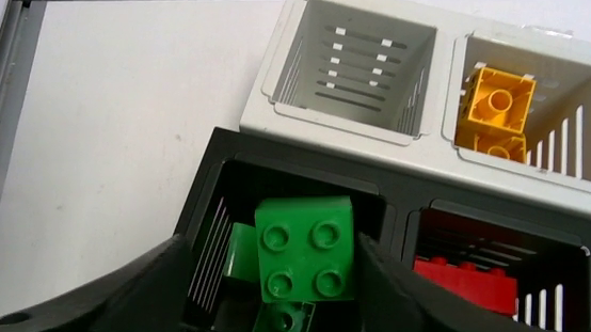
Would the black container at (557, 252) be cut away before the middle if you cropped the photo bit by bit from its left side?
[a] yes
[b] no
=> b
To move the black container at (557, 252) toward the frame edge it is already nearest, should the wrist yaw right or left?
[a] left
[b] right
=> a
